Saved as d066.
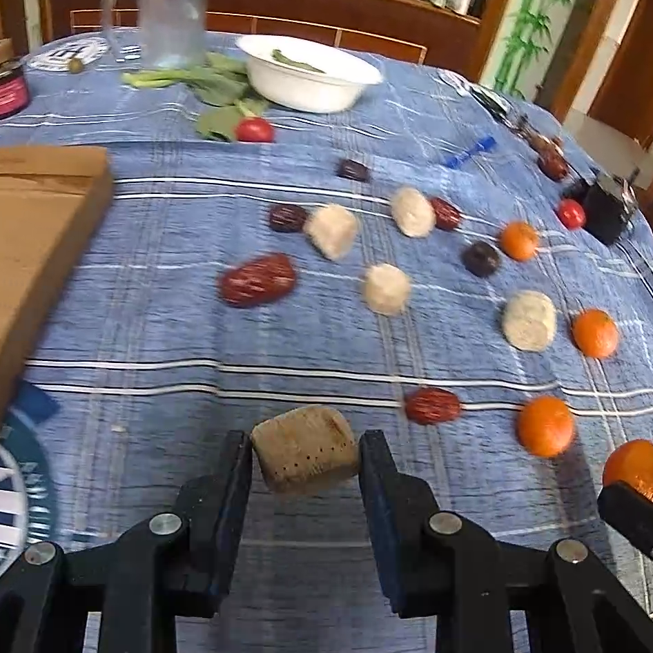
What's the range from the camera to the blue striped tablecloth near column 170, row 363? ~0.205 metres
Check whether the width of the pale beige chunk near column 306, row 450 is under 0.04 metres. yes
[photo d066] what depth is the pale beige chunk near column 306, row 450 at ~0.110 metres
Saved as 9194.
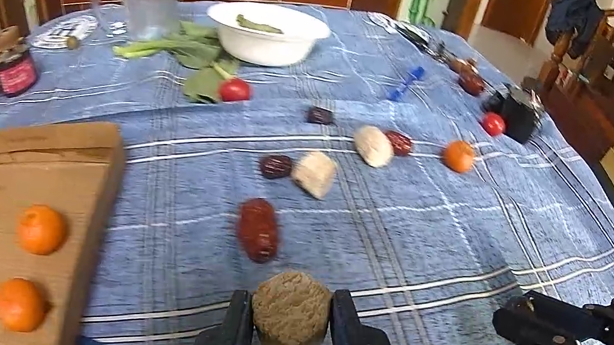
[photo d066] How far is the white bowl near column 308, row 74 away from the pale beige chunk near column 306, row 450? ~0.345 metres
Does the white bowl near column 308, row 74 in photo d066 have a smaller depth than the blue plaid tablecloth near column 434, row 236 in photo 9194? no
